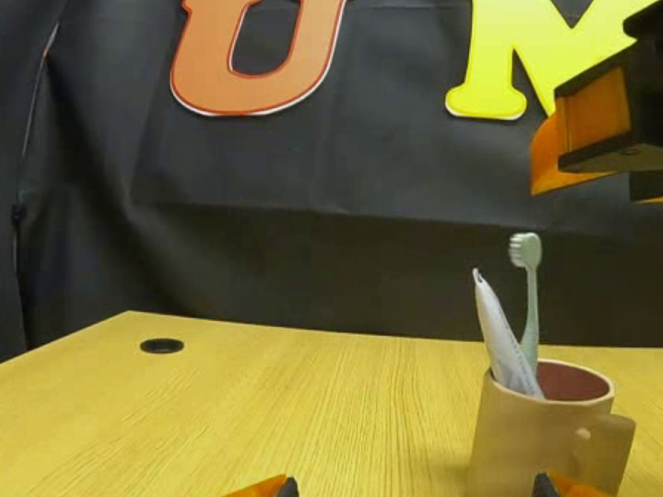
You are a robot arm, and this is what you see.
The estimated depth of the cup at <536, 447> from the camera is 200 mm.
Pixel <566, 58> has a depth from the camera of 575 mm.
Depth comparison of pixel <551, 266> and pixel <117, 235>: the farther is pixel <117, 235>.
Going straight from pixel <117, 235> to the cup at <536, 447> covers 673 mm.
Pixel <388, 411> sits 390 mm from the camera.
